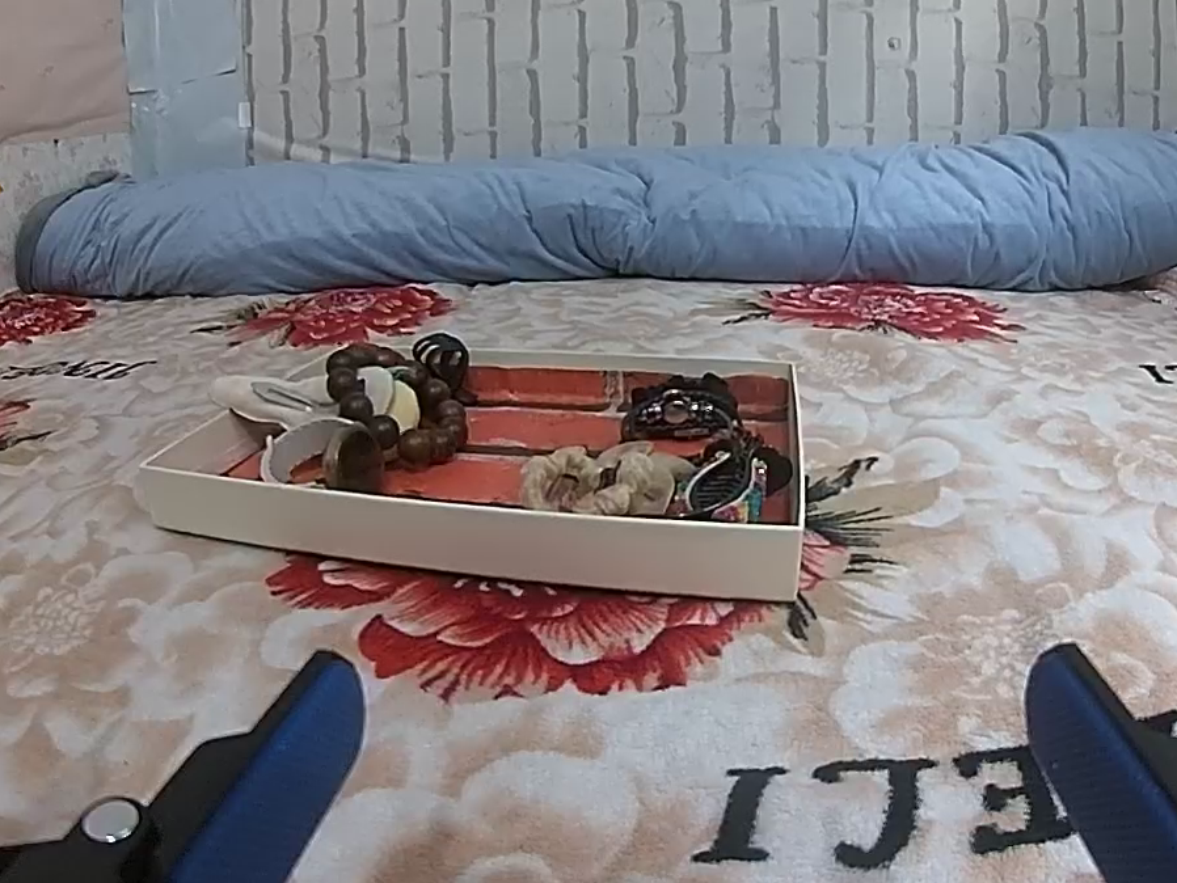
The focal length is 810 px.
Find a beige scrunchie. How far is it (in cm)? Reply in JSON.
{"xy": [633, 480], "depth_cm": 36.0}
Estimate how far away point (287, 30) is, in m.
1.231
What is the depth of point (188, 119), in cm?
126.5
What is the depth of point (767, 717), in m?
0.256
